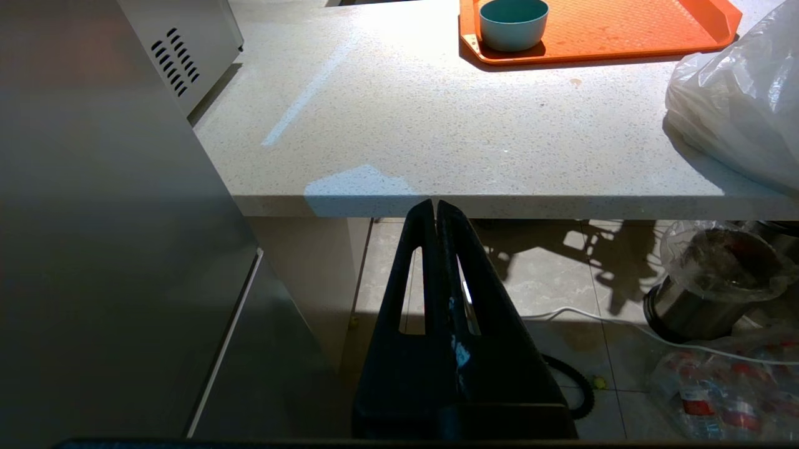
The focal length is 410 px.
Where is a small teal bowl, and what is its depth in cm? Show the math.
Position in the image: (517, 24)
Edge pixels: (480, 25), (545, 25)
Apparent size = 545 - 480 = 65 px
Real size: about 9.9 cm
Distance from the camera = focal length * real size / apparent size = 410 * 9.9 / 65 = 62.4 cm
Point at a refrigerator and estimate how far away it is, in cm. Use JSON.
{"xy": [159, 348], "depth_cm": 31.5}
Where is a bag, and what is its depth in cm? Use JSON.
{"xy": [733, 86], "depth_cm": 38.6}
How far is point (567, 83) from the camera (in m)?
0.586
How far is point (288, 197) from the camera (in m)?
0.492
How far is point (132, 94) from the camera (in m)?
0.291
